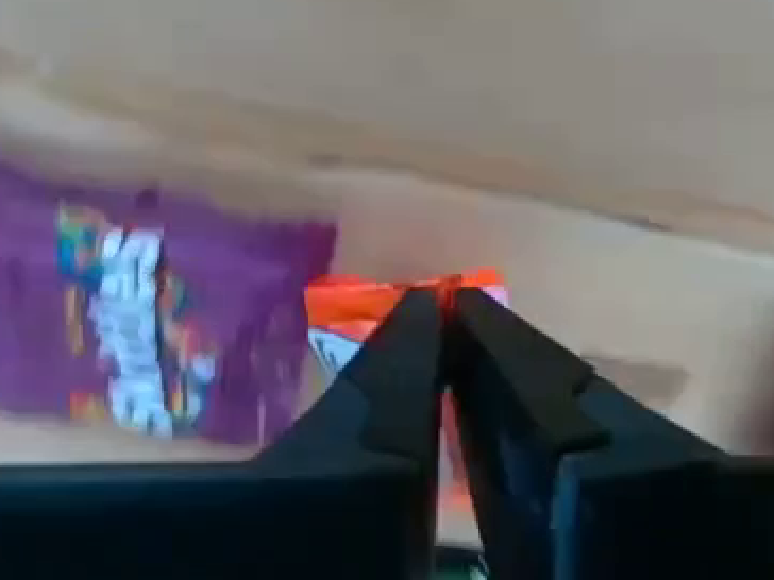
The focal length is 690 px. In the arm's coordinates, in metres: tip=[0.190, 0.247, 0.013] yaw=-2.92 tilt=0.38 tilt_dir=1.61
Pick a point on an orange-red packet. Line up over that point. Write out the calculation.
Orange-red packet: pixel (360, 309)
Going straight down, the gripper lands at: (460, 215)
Gap right in the picture ≈ -0.018 m
Gap up in the picture ≈ -0.012 m
Picture right, in the arm's axes = (cos(yaw), sin(yaw)) = (cos(-2.92), sin(-2.92)) = (-0.976, -0.220)
Picture up, in the arm's axes = (-sin(yaw), cos(yaw)) = (0.220, -0.976)
Move = gap right × picture right + gap up × picture up = -0.018 × (-0.976, -0.220) + (-0.012) × (0.220, -0.976) = (0.015, 0.016) m
Target = tip + move = (0.190, 0.247) + (0.015, 0.016) = (0.205, 0.263) m
Distance to move = √(0.015² + 0.016²) = 0.022 m
Lined up to begin with (within 0.02 m)? 0.022 ≥ 0.02, so no
